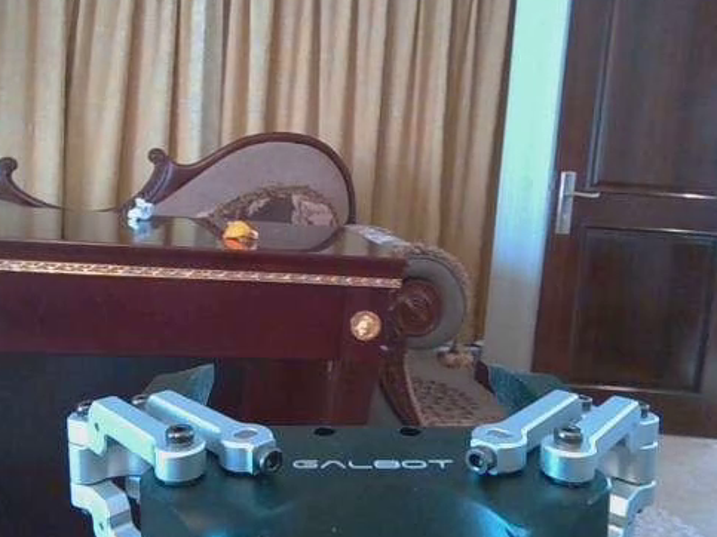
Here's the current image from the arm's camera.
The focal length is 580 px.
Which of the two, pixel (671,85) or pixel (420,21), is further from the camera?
pixel (420,21)
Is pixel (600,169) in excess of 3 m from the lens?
no
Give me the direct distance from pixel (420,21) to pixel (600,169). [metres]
1.31
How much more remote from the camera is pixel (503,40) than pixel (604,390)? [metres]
0.78
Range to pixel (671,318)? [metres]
2.34
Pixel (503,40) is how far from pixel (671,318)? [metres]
1.65
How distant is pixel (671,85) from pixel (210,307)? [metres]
2.11
